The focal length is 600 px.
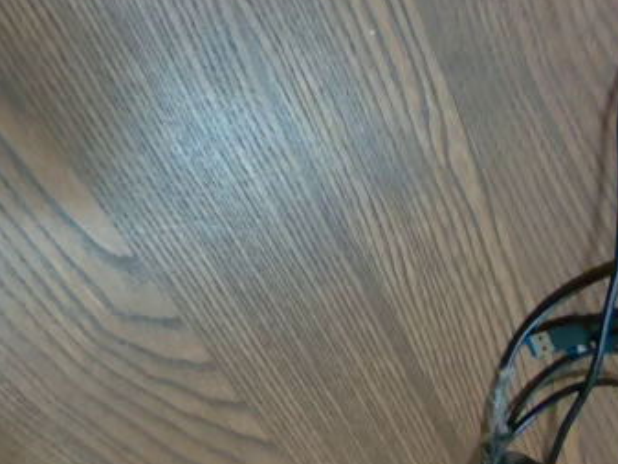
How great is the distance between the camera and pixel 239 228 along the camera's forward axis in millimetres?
269

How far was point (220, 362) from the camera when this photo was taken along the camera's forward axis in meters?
0.288

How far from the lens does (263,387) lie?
0.992 feet

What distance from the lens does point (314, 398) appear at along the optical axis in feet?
1.043

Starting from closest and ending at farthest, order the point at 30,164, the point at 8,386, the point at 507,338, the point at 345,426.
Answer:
the point at 30,164
the point at 8,386
the point at 345,426
the point at 507,338

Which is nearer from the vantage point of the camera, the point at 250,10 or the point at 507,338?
the point at 250,10

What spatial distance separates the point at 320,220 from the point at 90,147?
0.110 meters

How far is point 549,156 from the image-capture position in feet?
1.072

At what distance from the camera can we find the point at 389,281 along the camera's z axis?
0.312m

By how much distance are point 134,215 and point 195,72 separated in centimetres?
6.4

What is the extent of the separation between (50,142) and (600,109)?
268mm

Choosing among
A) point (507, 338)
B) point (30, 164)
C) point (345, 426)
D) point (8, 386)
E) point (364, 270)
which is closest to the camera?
point (30, 164)

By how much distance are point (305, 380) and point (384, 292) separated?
0.061 m

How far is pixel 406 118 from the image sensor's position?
28.6 centimetres

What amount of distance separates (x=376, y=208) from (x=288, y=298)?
0.197 ft

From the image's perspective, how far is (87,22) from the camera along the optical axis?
21.8 cm

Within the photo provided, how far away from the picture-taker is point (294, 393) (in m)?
0.312

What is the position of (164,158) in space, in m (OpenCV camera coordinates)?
(-0.061, -0.031, 0.245)

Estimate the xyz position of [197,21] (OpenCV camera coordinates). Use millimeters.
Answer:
(-44, -83, 234)

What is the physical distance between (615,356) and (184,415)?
10.68 inches

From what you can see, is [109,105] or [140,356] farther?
[140,356]

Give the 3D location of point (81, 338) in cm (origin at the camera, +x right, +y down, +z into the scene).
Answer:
(-10.3, 4.8, 25.5)
